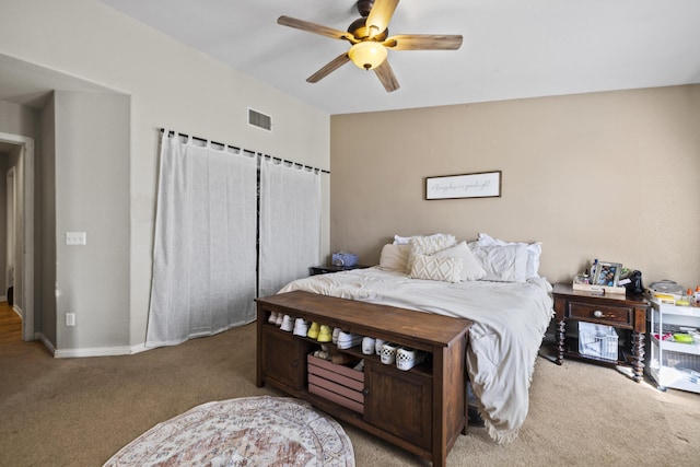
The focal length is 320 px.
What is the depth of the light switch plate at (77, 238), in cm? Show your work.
Opposite edges: (65, 238), (86, 238)
Actual size ≈ 18.4 cm
Size in pixels = 86 - 65 = 21 px
Distance from the camera = focal length · actual size / size in pixels = 320 · 18.4 / 21 = 280.4 cm
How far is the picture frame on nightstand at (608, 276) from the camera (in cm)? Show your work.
Opposite edges: (593, 273), (619, 277)
Actual size ≈ 24.6 cm
Size in pixels = √((619 - 593)² + (277 - 273)²) = 26 px
Distance from the camera = focal length · actual size / size in pixels = 320 · 24.6 / 26 = 302.8 cm
